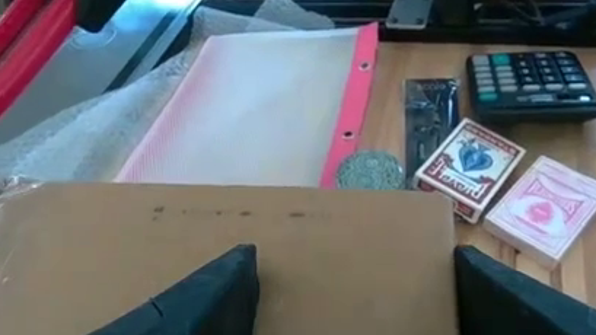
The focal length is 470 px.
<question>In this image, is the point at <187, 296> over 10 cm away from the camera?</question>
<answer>no</answer>
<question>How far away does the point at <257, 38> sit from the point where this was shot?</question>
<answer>63.4 cm</answer>
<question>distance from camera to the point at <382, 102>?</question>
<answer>54.2 cm</answer>
